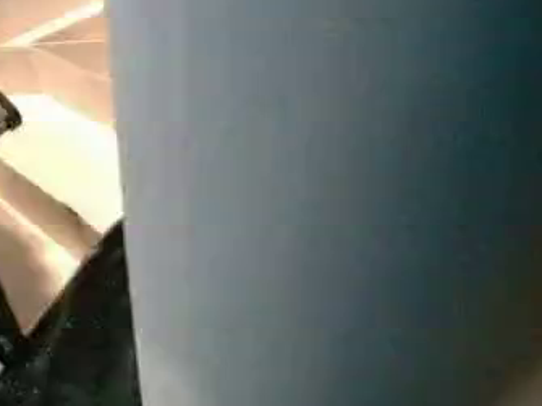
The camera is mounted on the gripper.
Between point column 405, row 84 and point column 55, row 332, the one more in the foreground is point column 405, row 84.
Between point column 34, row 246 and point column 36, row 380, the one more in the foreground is point column 36, row 380.
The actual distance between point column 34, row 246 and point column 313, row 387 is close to 0.26 meters.
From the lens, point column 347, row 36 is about 0.04 meters away.
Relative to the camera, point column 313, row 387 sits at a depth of 0.06 meters.
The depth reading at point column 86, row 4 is 0.52 meters.
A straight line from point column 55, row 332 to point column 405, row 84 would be 0.05 meters long.
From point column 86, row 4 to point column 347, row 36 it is 0.53 meters.
